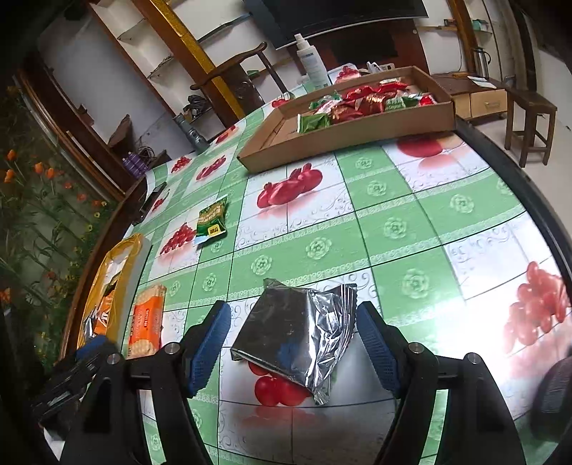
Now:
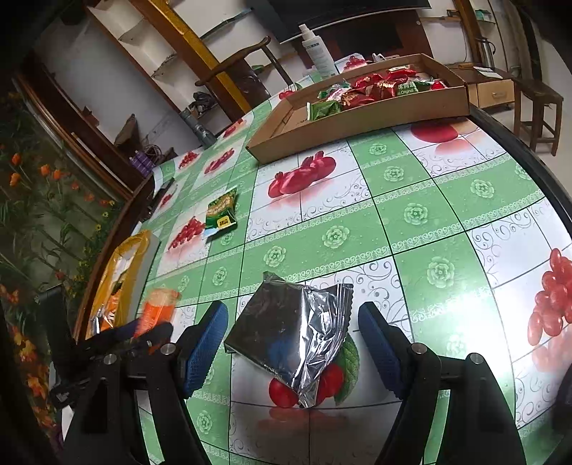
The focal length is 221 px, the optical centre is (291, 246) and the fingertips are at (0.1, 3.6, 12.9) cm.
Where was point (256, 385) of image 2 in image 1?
[243, 385]
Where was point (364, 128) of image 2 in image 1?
[351, 142]
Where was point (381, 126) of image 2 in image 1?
[369, 140]
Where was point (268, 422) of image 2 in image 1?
[254, 419]
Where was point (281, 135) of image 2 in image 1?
[271, 146]
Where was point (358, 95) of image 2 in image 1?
[347, 109]
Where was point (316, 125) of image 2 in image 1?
[305, 138]
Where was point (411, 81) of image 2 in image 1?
[399, 95]
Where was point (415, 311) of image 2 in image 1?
[390, 320]
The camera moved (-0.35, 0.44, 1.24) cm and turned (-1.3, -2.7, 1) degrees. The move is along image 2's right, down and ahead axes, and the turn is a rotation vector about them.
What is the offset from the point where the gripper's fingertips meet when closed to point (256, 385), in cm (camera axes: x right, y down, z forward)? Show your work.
In image 1: (243, 385)
Lens distortion: too large to triangulate
Depth ≈ 13.6 cm
Right of the camera ≈ -2.6 cm
Down from the camera ≈ 10.1 cm
Offset = (right, down, depth) - fingertips = (-2.6, 10.1, 13.6) - (0.1, 3.6, 12.9) = (-2.7, 6.5, 0.7) cm
Between the fingers? no
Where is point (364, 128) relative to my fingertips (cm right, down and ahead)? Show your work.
In image 1: (351, 142)
Lens distortion: too large to triangulate
Depth ≈ 22.4 cm
Right of the camera ≈ 8.5 cm
Down from the camera ≈ -13.8 cm
Offset = (right, down, depth) - fingertips = (8.5, -13.8, 22.4) - (0.1, 3.6, 12.9) = (8.4, -17.4, 9.5) cm
Between the fingers? no
